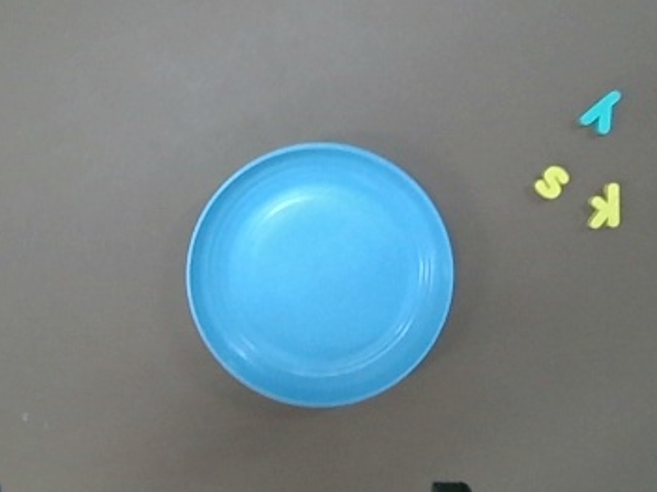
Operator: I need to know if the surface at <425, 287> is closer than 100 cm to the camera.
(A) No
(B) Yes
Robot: (B) Yes
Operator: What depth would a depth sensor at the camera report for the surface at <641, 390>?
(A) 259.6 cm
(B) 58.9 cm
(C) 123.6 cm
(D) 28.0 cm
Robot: (B) 58.9 cm
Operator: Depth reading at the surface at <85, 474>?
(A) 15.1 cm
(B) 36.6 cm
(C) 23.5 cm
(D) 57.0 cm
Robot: (D) 57.0 cm
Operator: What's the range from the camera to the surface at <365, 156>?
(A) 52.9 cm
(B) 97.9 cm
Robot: (A) 52.9 cm
